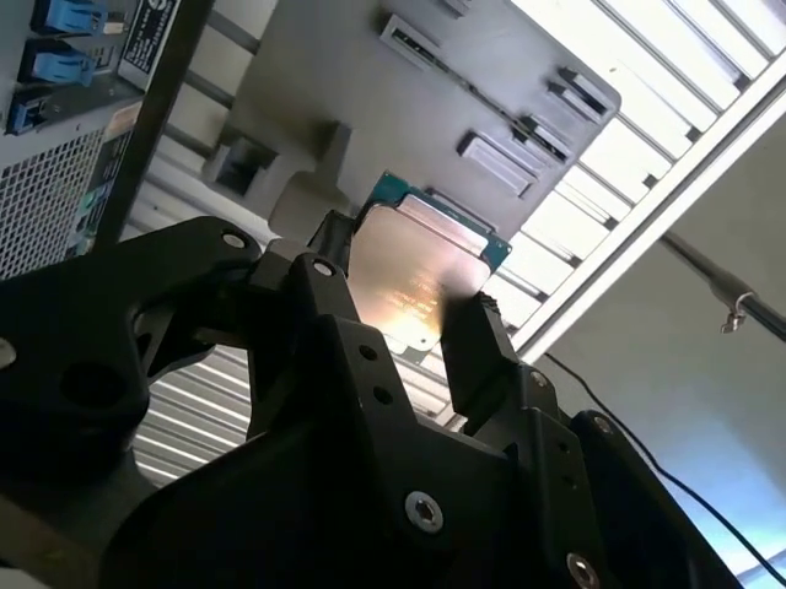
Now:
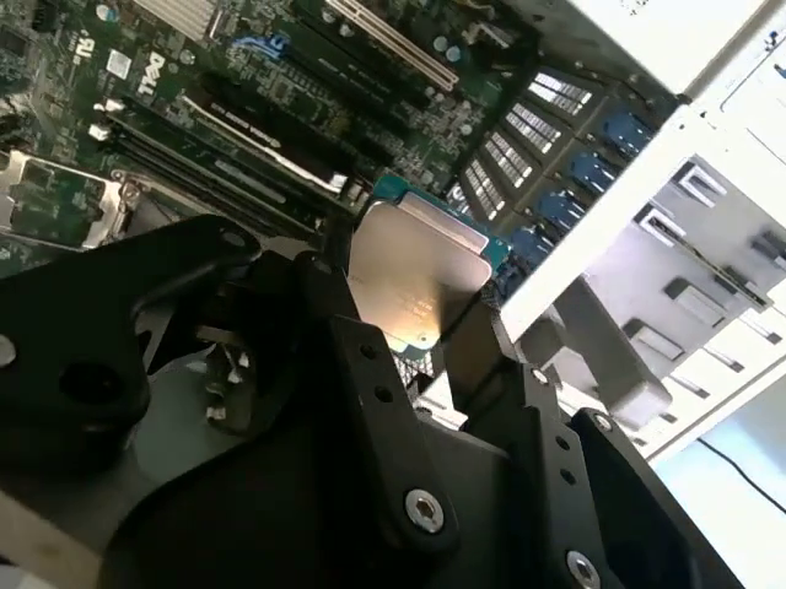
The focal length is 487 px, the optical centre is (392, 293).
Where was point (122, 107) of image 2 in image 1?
out of view
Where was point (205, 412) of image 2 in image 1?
out of view
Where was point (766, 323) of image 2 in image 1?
[595, 199]
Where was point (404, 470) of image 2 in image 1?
on the gripper
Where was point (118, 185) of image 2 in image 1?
out of view
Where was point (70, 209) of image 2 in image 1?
out of view
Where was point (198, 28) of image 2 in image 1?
out of view
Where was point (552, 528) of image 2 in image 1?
on the gripper
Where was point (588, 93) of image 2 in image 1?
out of view
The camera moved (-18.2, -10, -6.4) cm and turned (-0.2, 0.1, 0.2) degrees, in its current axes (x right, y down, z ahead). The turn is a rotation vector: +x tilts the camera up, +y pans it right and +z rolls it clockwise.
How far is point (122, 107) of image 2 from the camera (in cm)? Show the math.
Same point in image 1: out of view, so can't triangulate
Depth ≈ 28.6 cm
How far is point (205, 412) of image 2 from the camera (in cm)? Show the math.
Same point in image 1: out of view, so can't triangulate
Depth ≈ 37.5 cm
